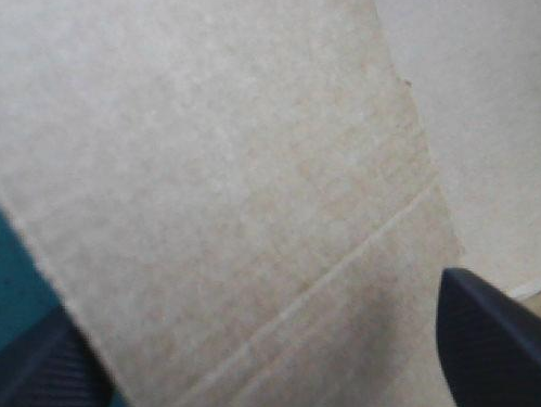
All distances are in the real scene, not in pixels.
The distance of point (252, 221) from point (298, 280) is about 19 mm.
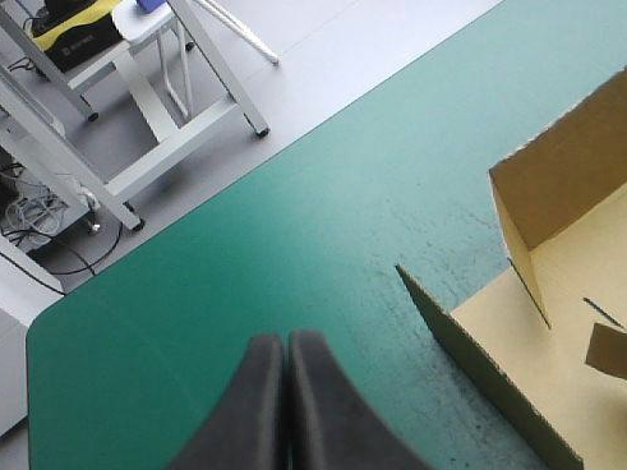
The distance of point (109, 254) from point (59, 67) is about 1194 mm.
